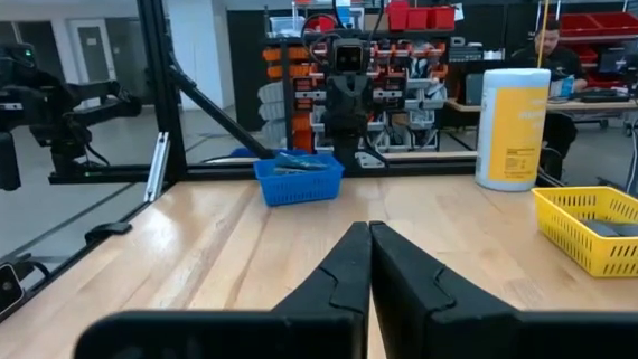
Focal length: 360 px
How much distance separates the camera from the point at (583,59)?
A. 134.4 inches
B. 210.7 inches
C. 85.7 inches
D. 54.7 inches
A. 134.4 inches
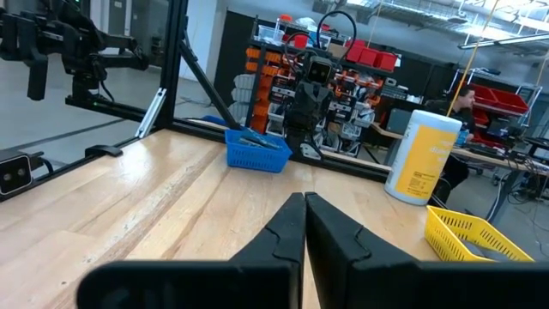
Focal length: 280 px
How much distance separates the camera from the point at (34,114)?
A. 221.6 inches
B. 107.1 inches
B. 107.1 inches
